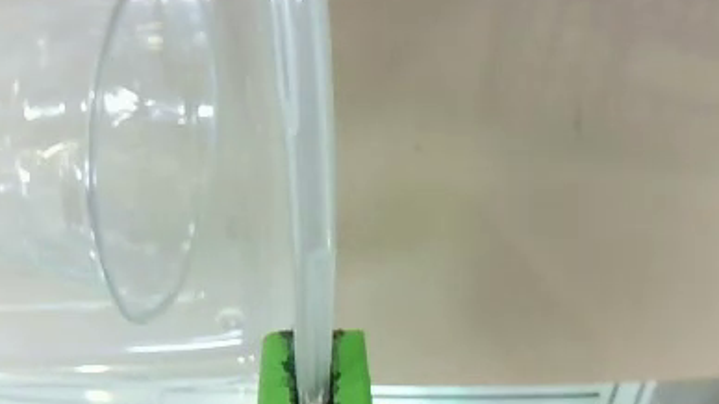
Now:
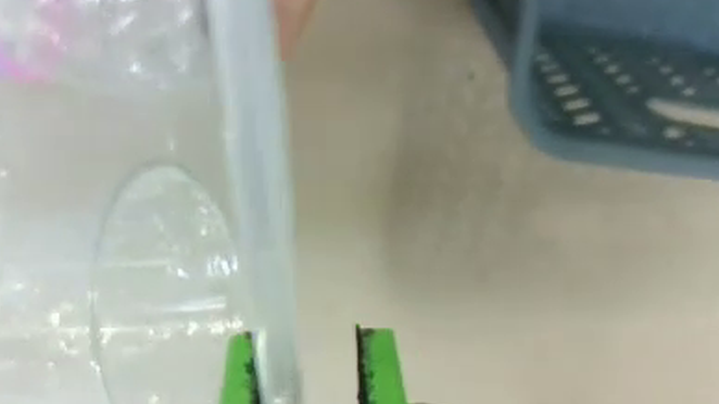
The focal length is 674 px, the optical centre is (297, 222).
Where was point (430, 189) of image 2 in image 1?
[531, 15]
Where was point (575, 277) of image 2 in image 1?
[668, 132]
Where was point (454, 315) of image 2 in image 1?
[548, 166]
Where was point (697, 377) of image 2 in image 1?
out of view
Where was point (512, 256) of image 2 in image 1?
[608, 101]
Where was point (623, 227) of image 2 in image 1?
[714, 81]
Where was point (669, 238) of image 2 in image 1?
out of view
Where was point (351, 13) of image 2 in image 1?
out of view
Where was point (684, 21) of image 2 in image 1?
out of view
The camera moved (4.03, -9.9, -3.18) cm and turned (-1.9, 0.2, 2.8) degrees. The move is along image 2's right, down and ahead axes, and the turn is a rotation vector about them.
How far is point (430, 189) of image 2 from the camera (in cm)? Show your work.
In image 1: (531, 15)
Lens distortion: too large to triangulate
Depth by eye ≈ 33.1 cm
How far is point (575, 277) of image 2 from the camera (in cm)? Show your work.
In image 1: (668, 132)
Lens distortion: too large to triangulate
Depth by eye ≈ 35.4 cm
